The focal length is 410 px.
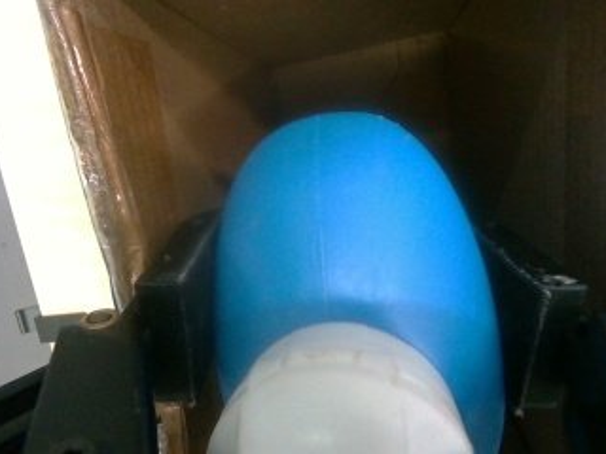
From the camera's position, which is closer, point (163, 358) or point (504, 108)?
point (163, 358)

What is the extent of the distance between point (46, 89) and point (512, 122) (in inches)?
10.86

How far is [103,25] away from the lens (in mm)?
80

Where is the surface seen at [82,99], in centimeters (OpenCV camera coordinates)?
(-4.0, -2.3, 7.4)

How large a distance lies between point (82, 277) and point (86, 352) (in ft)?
0.859

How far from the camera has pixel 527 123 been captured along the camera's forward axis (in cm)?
11.9

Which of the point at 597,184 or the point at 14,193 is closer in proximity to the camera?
the point at 597,184

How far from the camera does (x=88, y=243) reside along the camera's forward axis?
0.932 ft

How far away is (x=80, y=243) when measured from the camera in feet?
0.936

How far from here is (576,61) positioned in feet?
0.295

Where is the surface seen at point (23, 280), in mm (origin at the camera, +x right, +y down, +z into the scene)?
(-737, 142, 1069)

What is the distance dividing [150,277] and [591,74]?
9.6cm

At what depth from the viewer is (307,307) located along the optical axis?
0.071 meters

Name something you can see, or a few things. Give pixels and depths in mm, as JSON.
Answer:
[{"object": "blue bottle", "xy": [353, 275], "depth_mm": 71}]

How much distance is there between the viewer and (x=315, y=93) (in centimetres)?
22.0

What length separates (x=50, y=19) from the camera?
70 millimetres

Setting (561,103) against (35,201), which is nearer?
(561,103)

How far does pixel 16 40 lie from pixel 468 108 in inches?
11.02
